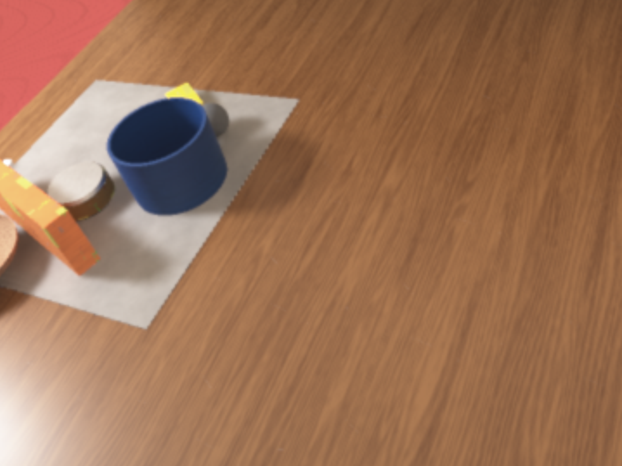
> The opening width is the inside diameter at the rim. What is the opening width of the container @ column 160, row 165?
121 millimetres.
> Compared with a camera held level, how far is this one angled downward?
46°.
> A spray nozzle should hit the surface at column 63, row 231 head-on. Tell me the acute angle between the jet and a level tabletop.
0°.
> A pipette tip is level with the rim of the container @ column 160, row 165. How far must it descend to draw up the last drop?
85 millimetres.
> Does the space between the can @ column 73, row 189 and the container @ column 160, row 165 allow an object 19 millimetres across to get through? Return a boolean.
True
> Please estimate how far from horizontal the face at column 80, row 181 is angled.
0°.
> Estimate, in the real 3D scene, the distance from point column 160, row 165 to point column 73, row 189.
160 millimetres.
